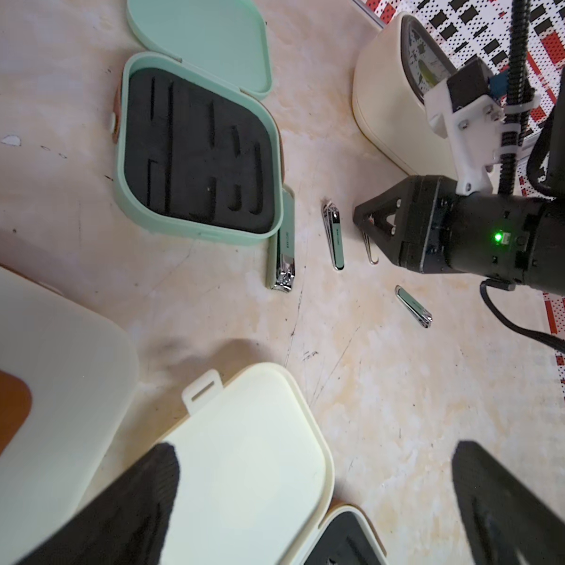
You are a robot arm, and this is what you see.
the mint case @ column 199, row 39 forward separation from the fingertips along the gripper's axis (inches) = 8.6
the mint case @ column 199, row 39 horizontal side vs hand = left
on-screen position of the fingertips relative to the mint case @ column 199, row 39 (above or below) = below
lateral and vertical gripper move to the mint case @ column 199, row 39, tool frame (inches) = left by 3.2, up by 5.1
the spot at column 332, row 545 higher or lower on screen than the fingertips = lower
